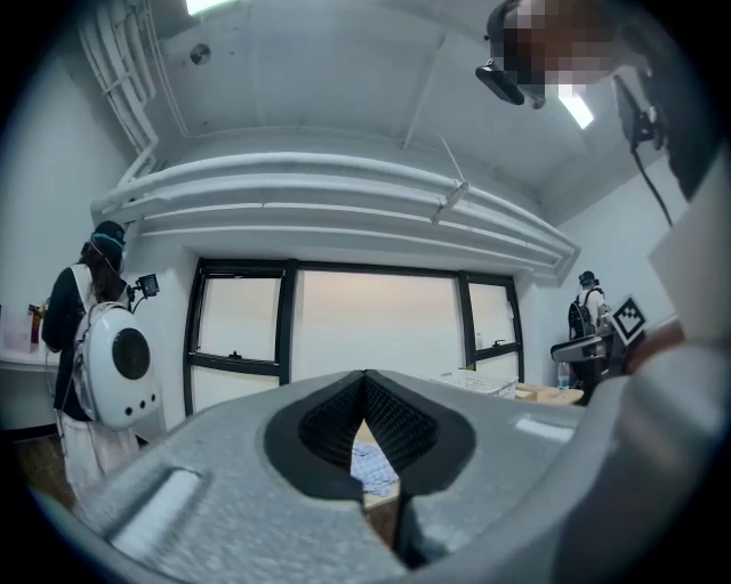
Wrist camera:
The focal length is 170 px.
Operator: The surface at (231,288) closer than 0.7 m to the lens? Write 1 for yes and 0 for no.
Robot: 0
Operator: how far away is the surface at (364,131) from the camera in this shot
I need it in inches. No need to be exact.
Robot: 56 in
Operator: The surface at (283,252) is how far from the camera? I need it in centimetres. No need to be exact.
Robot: 126 cm
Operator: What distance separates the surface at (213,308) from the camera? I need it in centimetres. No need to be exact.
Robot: 122 cm
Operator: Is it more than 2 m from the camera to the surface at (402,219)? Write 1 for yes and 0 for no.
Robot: 0
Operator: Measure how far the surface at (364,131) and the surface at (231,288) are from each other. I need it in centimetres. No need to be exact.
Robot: 200 cm
